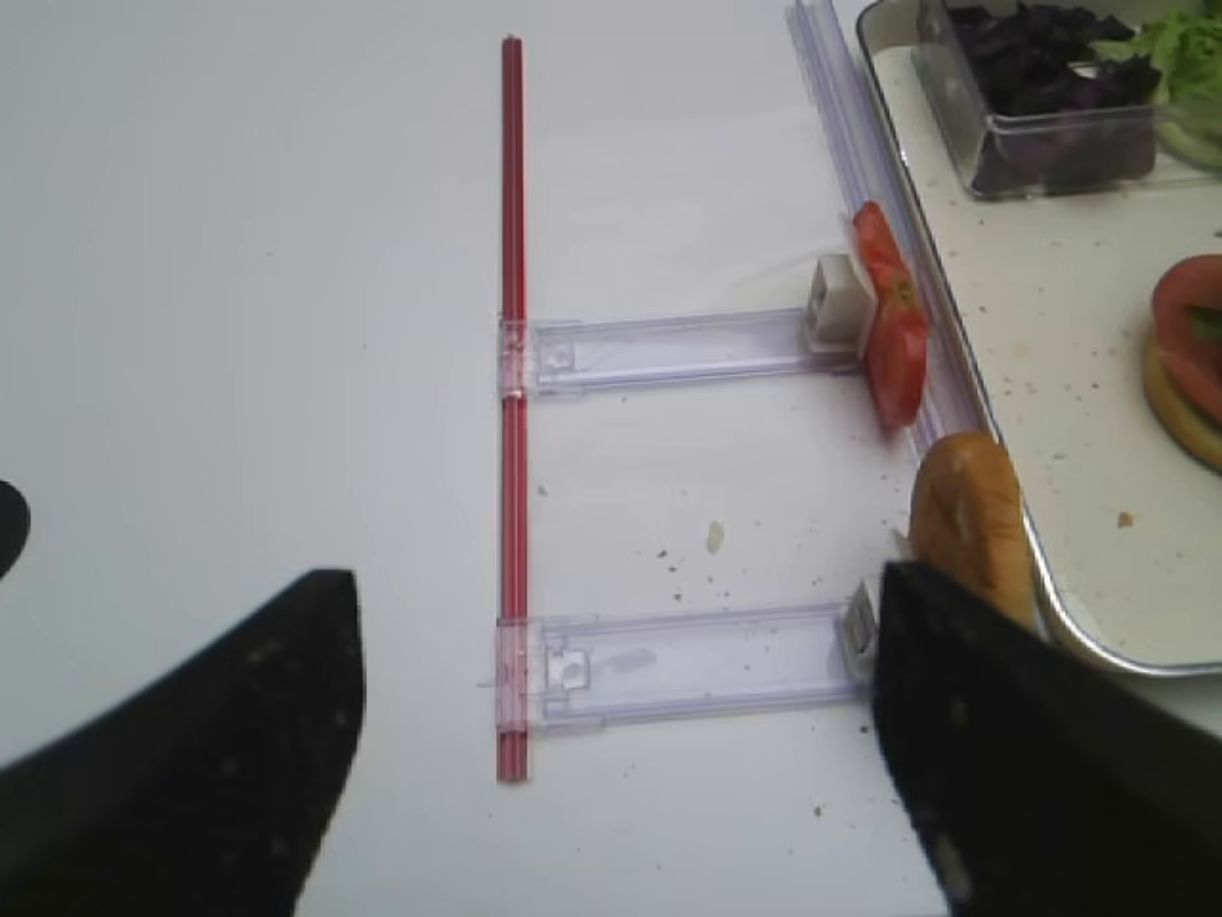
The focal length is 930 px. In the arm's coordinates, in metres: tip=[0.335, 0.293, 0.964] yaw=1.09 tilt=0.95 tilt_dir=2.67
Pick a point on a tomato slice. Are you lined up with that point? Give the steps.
Tomato slice: at (1190, 287)
Going straight down, the gripper lands at: (618, 856)
Gap right in the picture ≈ 0.200 m
Gap up in the picture ≈ 0.173 m
Picture right, in the arm's axes = (cos(yaw), sin(yaw)) = (cos(1.09), sin(1.09)) = (0.462, 0.887)
Picture up, in the arm's axes = (-sin(yaw), cos(yaw)) = (-0.887, 0.462)
Move = gap right * picture right + gap up * picture up = 0.200 * (0.462, 0.887) + 0.173 * (-0.887, 0.462) = (-0.061, 0.257) m
Goal = tip + move = (0.335, 0.293) + (-0.061, 0.257) = (0.274, 0.550) m
Distance to move = sqrt((-0.061)^2 + 0.257^2) = 0.264 m
Lined up (within 0.02 m)? 0.264 >= 0.02, so no
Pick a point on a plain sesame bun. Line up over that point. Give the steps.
Plain sesame bun: at (965, 526)
Going straight down, the gripper lands at: (618, 856)
Gap right in the picture ≈ 0.092 m
Gap up in the picture ≈ 0.070 m
Picture right, in the arm's axes = (cos(yaw), sin(yaw)) = (cos(1.09), sin(1.09)) = (0.462, 0.887)
Picture up, in the arm's axes = (-sin(yaw), cos(yaw)) = (-0.887, 0.462)
Move = gap right * picture right + gap up * picture up = 0.092 * (0.462, 0.887) + 0.070 * (-0.887, 0.462) = (-0.020, 0.114) m
Goal = tip + move = (0.335, 0.293) + (-0.020, 0.114) = (0.315, 0.407) m
Distance to move = sqrt((-0.020)^2 + 0.114^2) = 0.116 m
Lined up to begin with (within 0.02 m)? 0.116 >= 0.02, so no
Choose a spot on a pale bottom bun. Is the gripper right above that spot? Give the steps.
Pale bottom bun: at (1190, 428)
Going straight down, the gripper lands at: (618, 856)
Gap right in the picture ≈ 0.196 m
Gap up in the picture ≈ 0.128 m
Picture right, in the arm's axes = (cos(yaw), sin(yaw)) = (cos(1.09), sin(1.09)) = (0.462, 0.887)
Picture up, in the arm's axes = (-sin(yaw), cos(yaw)) = (-0.887, 0.462)
Move = gap right * picture right + gap up * picture up = 0.196 * (0.462, 0.887) + 0.128 * (-0.887, 0.462) = (-0.023, 0.233) m
Goal = tip + move = (0.335, 0.293) + (-0.023, 0.233) = (0.312, 0.526) m
Distance to move = sqrt((-0.023)^2 + 0.233^2) = 0.234 m
Lined up (within 0.02 m)? 0.234 >= 0.02, so no
